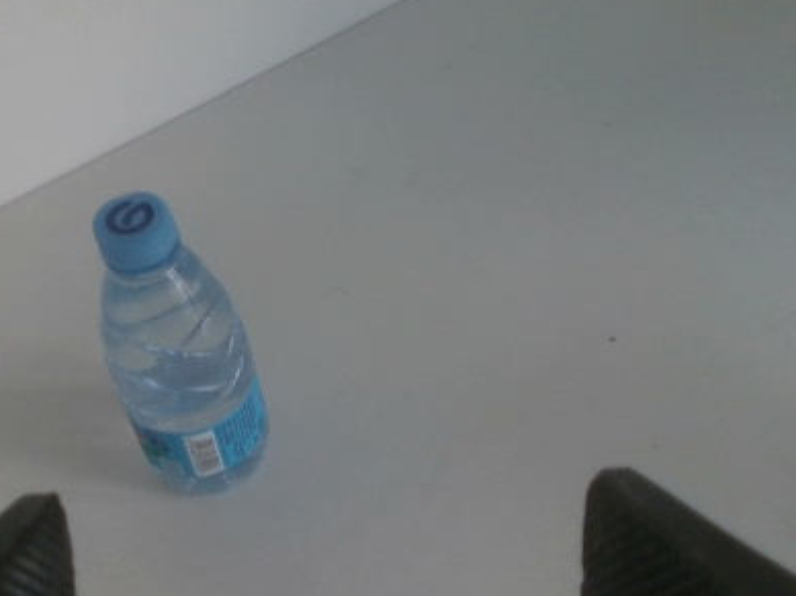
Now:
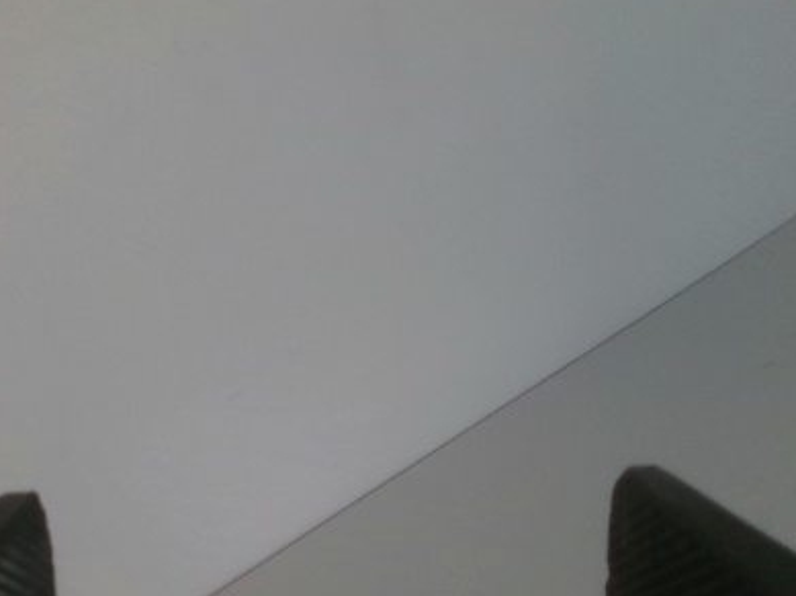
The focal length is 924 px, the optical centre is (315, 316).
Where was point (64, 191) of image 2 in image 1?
out of view
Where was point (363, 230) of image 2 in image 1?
out of view
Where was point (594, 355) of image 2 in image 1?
[322, 48]
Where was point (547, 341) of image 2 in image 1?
[282, 30]
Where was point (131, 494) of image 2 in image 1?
out of view
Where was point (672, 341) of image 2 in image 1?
[385, 40]
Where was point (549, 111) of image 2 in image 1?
out of view
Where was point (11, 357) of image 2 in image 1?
out of view
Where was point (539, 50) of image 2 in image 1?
out of view
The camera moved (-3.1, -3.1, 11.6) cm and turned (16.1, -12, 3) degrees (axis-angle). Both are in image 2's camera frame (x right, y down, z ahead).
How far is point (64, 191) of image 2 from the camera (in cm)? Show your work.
Same point in image 1: out of view, so can't triangulate
Depth ≈ 39.9 cm
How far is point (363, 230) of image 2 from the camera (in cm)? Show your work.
Same point in image 1: out of view, so can't triangulate
Depth ≈ 48.1 cm
